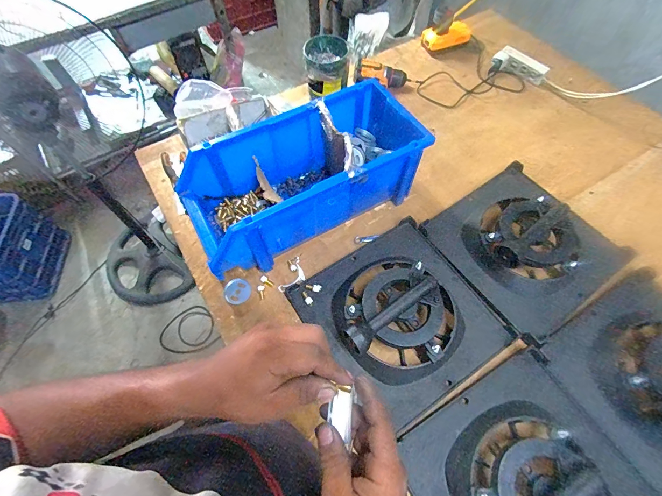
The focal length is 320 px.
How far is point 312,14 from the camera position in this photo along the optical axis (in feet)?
5.918

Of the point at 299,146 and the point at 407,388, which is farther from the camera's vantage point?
the point at 299,146

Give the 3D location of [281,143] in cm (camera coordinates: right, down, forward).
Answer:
(-10.1, -21.1, 65.1)

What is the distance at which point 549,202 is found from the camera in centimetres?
63.4

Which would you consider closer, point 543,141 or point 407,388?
point 407,388

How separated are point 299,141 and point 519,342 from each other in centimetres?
55.8

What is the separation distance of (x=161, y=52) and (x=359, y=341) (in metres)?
1.903

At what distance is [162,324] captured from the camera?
1441 millimetres

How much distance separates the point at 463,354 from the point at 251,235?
1.358ft

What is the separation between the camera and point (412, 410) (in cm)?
51.5

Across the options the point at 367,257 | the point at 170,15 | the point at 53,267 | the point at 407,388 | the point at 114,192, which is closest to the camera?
the point at 407,388

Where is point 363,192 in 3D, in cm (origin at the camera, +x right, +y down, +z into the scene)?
(6.2, -10.9, 62.7)

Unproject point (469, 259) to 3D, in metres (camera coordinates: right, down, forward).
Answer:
(0.272, 0.023, 0.634)

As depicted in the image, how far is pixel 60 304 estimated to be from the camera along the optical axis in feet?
4.674

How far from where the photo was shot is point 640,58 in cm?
81.8

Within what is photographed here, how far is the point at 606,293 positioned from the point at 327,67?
762 millimetres

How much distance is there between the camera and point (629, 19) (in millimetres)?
810

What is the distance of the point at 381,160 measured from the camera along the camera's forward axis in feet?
1.807

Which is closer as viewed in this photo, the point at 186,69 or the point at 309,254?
the point at 309,254

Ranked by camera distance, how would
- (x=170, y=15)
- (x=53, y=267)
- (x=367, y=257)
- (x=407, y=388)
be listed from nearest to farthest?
1. (x=407, y=388)
2. (x=367, y=257)
3. (x=170, y=15)
4. (x=53, y=267)

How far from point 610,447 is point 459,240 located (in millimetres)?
388

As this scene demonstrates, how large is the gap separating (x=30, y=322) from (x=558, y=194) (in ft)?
6.409

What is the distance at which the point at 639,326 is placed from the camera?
1.805ft
